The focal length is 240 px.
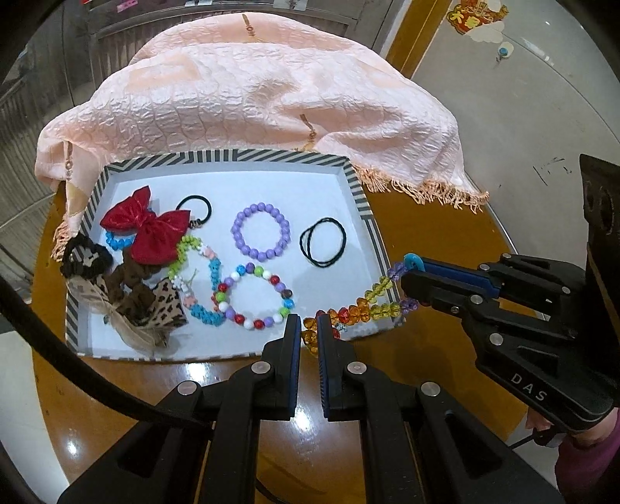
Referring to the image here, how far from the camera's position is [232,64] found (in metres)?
0.256

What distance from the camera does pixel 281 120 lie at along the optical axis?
29.1 centimetres

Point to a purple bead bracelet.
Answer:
(260, 229)

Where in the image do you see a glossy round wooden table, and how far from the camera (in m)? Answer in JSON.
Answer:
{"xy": [445, 349], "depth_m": 0.251}

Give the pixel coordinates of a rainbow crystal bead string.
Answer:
(362,308)

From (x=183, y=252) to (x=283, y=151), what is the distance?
168 millimetres

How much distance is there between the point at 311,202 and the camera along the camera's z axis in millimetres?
291

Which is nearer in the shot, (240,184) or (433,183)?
(240,184)

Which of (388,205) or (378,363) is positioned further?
(388,205)

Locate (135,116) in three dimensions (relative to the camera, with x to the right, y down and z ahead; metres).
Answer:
(-0.206, -0.169, 0.183)

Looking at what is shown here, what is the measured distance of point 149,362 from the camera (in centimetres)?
16.8

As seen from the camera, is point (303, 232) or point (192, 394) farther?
point (303, 232)

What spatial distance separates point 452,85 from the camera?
0.411 metres

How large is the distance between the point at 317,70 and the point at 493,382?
561 millimetres

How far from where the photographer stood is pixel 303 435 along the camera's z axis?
0.174 metres

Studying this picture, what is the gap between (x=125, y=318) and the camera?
5.97 inches

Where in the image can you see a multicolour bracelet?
(254, 296)

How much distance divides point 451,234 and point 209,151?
1.260 feet

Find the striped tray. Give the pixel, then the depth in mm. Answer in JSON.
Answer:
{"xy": [364, 202], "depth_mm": 272}

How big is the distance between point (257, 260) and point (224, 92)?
0.674ft

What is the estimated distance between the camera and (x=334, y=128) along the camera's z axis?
328 mm

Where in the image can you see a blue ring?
[414,261]

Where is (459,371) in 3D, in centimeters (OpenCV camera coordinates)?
(19.3, 14.5, 24.0)
